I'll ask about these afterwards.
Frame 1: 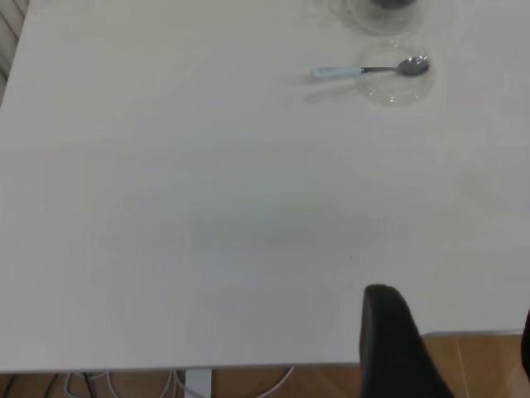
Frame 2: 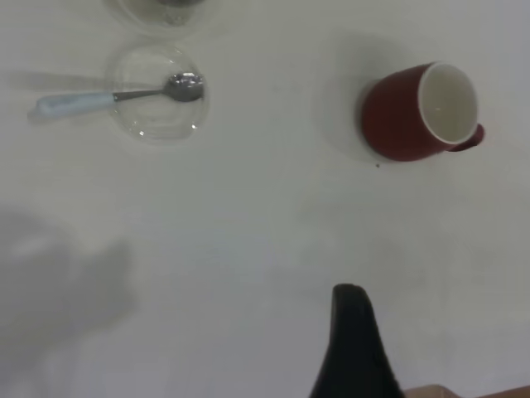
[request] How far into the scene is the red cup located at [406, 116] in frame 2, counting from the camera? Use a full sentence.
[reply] The camera sees the red cup located at [406, 116] in frame 2 at a depth of 477 millimeters.
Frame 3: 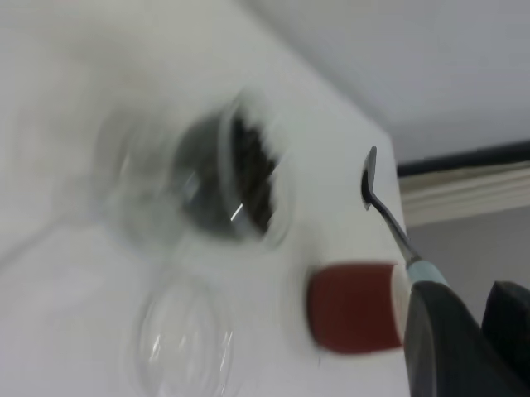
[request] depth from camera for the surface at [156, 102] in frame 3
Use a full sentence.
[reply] The z-distance from the camera to the surface at [156, 102] in frame 3 is 332 millimeters.
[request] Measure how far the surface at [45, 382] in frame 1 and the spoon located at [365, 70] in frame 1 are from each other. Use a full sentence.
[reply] The 3D distance between the surface at [45, 382] in frame 1 and the spoon located at [365, 70] in frame 1 comes to 827 millimeters.
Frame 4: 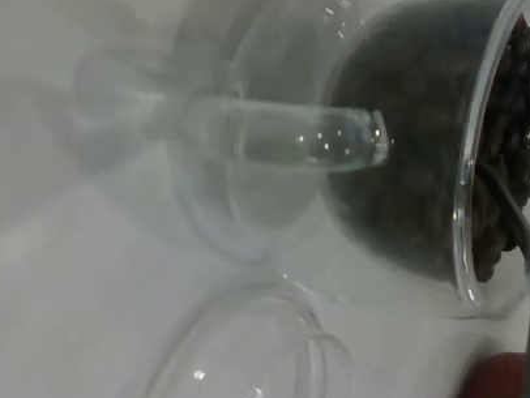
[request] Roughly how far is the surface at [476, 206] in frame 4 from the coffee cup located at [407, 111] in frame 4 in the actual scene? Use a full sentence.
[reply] From the surface at [476, 206] in frame 4 to the coffee cup located at [407, 111] in frame 4 it is 30 millimeters.
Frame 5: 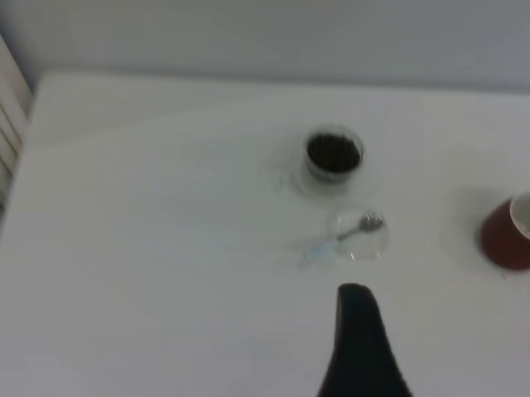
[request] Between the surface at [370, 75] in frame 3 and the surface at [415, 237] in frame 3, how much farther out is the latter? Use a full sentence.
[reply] With the surface at [370, 75] in frame 3 set to zero depth, the surface at [415, 237] in frame 3 sits at 980 millimeters.
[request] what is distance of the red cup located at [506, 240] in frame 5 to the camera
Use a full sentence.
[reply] The z-distance from the camera to the red cup located at [506, 240] in frame 5 is 662 millimeters.
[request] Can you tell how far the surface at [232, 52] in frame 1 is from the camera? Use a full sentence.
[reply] The range from the camera to the surface at [232, 52] in frame 1 is 595 millimeters.
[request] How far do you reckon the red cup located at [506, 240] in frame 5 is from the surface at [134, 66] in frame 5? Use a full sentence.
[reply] The vector from the red cup located at [506, 240] in frame 5 to the surface at [134, 66] in frame 5 has a length of 607 millimeters.
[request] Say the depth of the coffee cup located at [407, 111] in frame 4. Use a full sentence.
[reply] The coffee cup located at [407, 111] in frame 4 appears at a camera distance of 179 millimeters.
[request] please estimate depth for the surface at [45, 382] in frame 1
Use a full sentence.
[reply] The depth of the surface at [45, 382] in frame 1 is 975 millimeters.
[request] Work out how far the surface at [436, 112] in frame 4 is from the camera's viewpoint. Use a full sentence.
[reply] In camera coordinates, the surface at [436, 112] in frame 4 has a depth of 174 millimeters.
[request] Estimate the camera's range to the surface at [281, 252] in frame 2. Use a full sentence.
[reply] The image puts the surface at [281, 252] in frame 2 at a depth of 483 millimeters.
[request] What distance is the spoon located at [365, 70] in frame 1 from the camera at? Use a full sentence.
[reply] The scene depth at the spoon located at [365, 70] in frame 1 is 578 millimeters.
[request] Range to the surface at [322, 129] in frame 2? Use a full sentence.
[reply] From where the picture was taken, the surface at [322, 129] in frame 2 is about 516 millimeters away.
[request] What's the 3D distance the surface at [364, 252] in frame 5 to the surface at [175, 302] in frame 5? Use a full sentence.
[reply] The real-world distance between the surface at [364, 252] in frame 5 and the surface at [175, 302] in frame 5 is approximately 264 millimeters.
